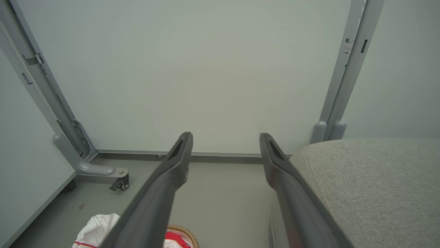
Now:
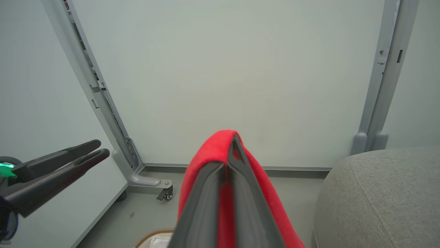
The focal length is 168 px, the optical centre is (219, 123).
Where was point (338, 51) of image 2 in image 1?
[305, 35]
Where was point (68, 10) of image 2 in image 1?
out of view
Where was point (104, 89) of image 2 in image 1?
[41, 60]
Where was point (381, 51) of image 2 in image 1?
[347, 40]
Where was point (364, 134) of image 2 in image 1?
[324, 123]
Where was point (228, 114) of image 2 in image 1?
[190, 97]
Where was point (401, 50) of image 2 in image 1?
[366, 40]
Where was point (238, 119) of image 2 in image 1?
[201, 103]
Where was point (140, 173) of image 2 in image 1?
[92, 161]
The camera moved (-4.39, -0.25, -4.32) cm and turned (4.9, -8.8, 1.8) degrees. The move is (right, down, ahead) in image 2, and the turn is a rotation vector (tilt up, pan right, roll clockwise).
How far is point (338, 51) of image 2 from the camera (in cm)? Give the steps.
Match in image 1: (305, 35)
Lens distortion: small
Without the rotation = (305, 35) rotated by (-4.9, 8.8, -1.8) degrees = (333, 42)
Shift in y = 42 - 51 = -9 px, too small to triangulate
Depth: about 47.1 cm
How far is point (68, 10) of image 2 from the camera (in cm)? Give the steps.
Match in image 1: out of view, so can't triangulate
Depth: about 54.0 cm
